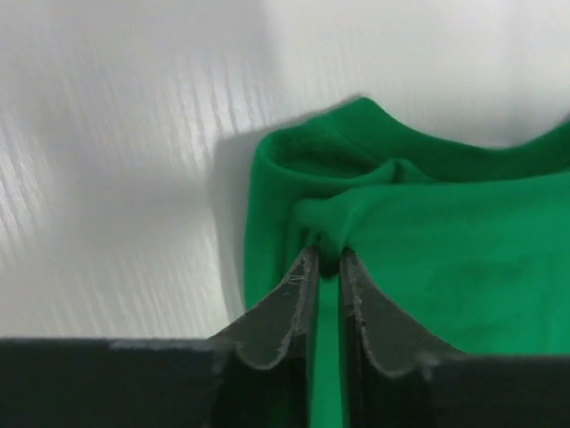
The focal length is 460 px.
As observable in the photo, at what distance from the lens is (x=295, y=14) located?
0.563 ft

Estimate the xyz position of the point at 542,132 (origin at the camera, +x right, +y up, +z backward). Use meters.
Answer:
(0.147, 0.047, -0.246)

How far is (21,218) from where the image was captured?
15.4 cm

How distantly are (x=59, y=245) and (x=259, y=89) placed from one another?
0.088 metres

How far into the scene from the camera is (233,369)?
0.112 ft

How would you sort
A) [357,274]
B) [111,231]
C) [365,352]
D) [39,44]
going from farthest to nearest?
1. [111,231]
2. [39,44]
3. [357,274]
4. [365,352]

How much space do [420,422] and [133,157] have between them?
147mm

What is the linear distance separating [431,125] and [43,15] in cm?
15.9

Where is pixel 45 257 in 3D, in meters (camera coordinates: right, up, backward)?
(-0.079, -0.014, -0.160)

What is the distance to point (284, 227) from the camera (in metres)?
0.179

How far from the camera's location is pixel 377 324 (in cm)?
8.4

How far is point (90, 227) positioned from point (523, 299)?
0.217 m

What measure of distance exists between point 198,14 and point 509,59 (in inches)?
6.22

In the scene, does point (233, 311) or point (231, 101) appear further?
point (233, 311)

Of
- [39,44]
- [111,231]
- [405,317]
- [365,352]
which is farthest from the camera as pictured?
[111,231]

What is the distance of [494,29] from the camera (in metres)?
0.212

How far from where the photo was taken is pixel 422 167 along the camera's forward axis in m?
0.207

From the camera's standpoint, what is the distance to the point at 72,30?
0.478ft

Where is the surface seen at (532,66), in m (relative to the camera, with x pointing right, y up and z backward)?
(0.132, 0.079, -0.229)

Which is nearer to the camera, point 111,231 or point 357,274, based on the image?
point 357,274

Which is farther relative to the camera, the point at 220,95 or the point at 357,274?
the point at 220,95

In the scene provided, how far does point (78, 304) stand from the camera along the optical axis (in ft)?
0.551

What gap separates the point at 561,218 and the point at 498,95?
0.228 feet
